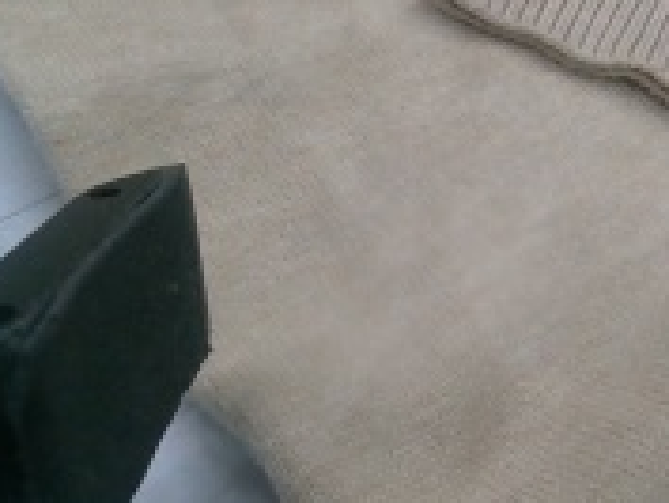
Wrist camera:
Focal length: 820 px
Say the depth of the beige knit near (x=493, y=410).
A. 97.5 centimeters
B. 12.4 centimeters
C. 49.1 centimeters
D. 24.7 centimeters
B
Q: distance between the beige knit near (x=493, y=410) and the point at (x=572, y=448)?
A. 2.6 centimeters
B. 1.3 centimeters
B
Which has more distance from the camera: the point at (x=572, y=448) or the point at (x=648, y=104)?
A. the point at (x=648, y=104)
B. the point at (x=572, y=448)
A
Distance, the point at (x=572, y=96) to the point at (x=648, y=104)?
1.6 centimeters
